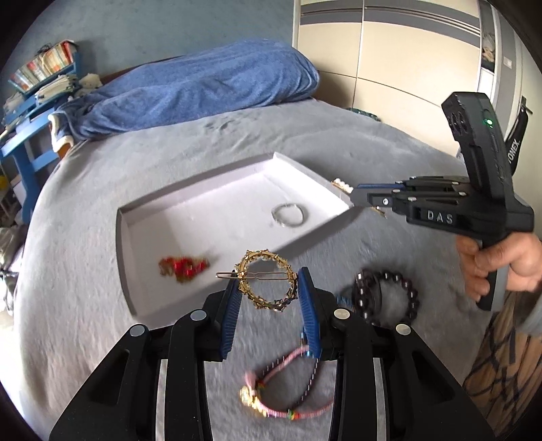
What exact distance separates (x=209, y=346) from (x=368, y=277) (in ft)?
0.659

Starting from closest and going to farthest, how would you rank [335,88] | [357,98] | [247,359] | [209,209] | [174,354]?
[174,354] < [247,359] < [209,209] < [357,98] < [335,88]

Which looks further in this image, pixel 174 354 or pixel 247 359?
pixel 247 359

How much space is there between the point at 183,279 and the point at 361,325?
19.9cm

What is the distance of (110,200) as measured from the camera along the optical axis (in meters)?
0.326

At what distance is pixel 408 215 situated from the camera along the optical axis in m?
0.134

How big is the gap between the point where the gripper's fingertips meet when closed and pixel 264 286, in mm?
89

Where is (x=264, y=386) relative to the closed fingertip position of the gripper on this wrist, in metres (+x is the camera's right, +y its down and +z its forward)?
(-0.005, 0.102, 0.007)

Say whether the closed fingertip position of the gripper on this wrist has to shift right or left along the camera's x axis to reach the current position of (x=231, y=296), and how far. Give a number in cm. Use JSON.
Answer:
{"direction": "left", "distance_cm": 1.8}

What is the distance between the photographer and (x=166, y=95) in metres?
0.716

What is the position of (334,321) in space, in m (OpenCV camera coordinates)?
(0.024, 0.036, 0.070)

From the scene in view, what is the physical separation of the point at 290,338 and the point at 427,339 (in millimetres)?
152

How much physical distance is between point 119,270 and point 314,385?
0.220 m

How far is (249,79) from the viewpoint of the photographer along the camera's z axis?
842mm

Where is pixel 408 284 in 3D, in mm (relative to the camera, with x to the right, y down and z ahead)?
(162, 71, 201)

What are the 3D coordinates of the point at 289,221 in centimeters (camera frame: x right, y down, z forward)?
(2.5, -0.4, 28.6)

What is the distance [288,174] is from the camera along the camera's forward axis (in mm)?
364

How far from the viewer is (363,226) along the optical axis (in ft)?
0.936

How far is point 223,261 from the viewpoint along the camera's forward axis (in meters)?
0.236

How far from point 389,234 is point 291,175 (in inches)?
7.55

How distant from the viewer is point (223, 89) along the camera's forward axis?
0.815 meters

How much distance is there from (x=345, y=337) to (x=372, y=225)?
26.2cm

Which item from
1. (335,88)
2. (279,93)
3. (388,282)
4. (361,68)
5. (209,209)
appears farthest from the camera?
(335,88)

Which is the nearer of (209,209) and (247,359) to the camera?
(247,359)

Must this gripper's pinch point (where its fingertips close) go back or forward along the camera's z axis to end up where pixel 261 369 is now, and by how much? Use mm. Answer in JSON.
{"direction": "forward", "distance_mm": 20}

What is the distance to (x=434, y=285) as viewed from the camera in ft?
0.659

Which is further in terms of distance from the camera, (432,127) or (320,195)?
(432,127)
